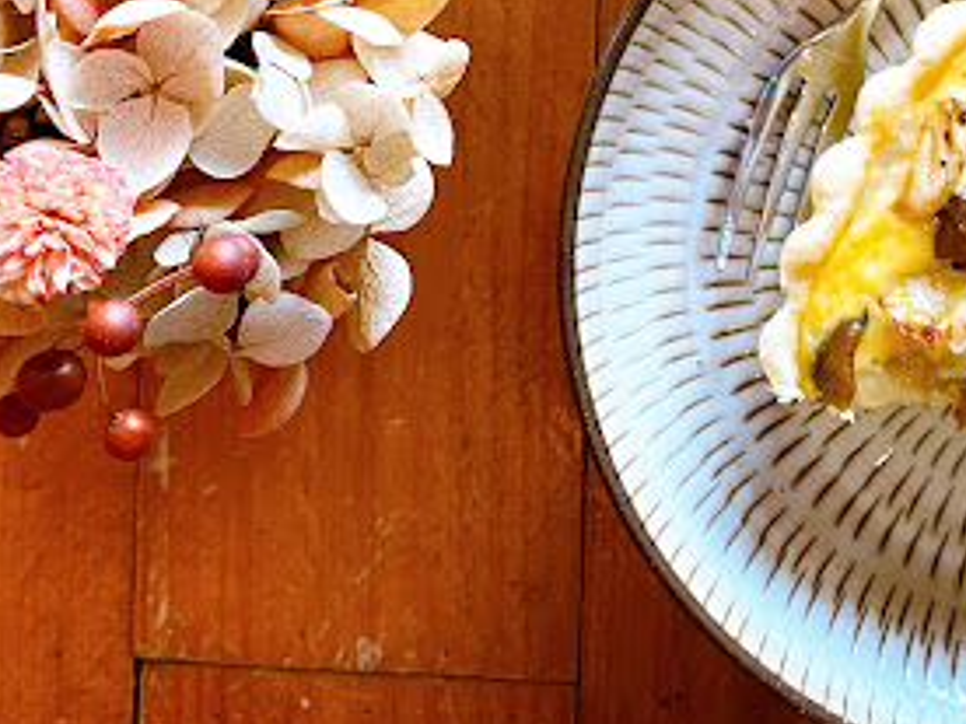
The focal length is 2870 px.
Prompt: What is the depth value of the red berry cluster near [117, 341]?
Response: Roughly 50.2 centimeters

